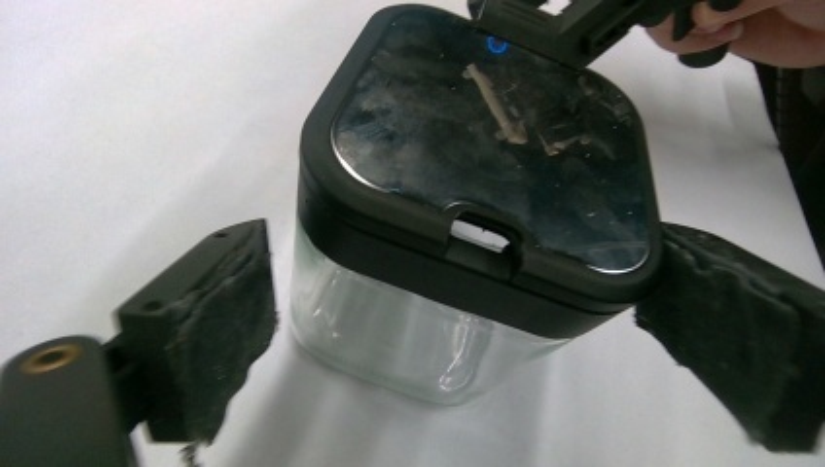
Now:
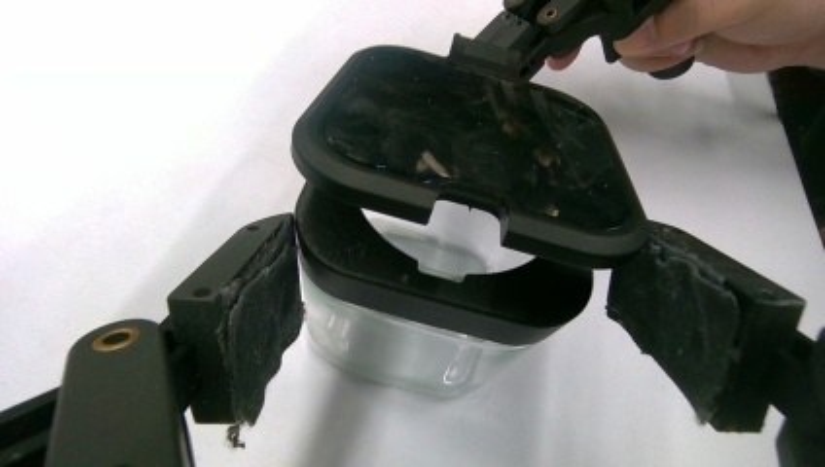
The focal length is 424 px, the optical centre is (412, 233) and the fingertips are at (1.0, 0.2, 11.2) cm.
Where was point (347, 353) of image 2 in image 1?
[333, 346]
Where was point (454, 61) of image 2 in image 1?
[485, 28]
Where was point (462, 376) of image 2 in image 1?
[461, 382]
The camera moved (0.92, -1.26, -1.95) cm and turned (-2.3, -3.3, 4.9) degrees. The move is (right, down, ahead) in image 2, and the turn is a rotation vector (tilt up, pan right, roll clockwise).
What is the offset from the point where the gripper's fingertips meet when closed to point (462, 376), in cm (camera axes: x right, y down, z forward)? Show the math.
Match in image 1: (461, 382)
Lens distortion: small
Without the rotation = (461, 382) rotated by (2.3, 3.3, -4.9) degrees = (497, 359)
Shift in x = 497 - 462 = 35 px
Pixels from centre = 497 - 412 = 85 px
Depth = (focal length · move right - pixels from centre · move ahead) / shift = (424 · 0.92 - 85 · (-1.95)) / 35 = (390.08 - (-165.75)) / 35 = 555.83 / 35 = 15.9 cm
Right of the camera = (x - centre x) · depth / focal length = (462 - 412) · 15.9 / 424 = 1.9 cm
Down from the camera = (y - centre y) · depth / focal length = (376 - 233) · 15.9 / 424 = 5.4 cm
Offset = (right, down, depth) - fingertips = (1.9, 5.4, 15.9) - (1.0, 0.2, 11.2) = (0.9, 5.2, 4.7) cm
Between the fingers? no
